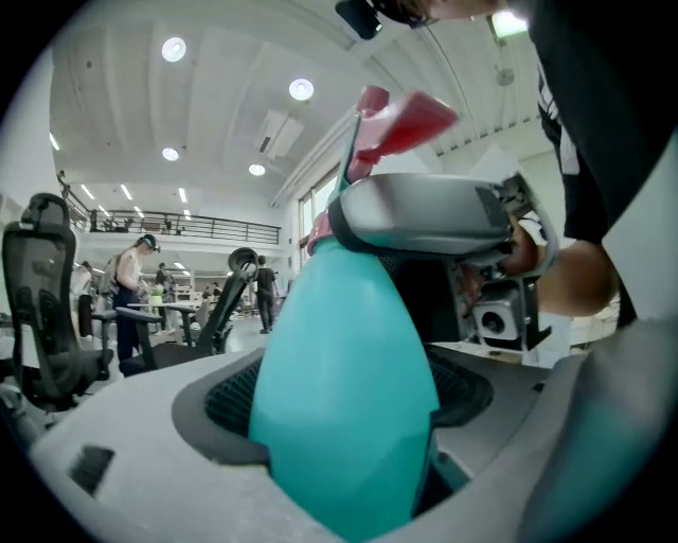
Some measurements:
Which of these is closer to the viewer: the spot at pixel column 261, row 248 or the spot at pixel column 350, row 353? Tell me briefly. The spot at pixel column 350, row 353, it seems.
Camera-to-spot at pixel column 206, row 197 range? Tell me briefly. That's 418 centimetres.
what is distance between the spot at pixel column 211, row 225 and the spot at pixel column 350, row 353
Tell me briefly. Somewhere around 621 centimetres.
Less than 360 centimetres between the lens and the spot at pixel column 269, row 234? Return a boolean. false
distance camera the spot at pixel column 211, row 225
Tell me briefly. It's 436 centimetres away.
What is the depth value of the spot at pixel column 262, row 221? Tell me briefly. 554 centimetres from the camera.
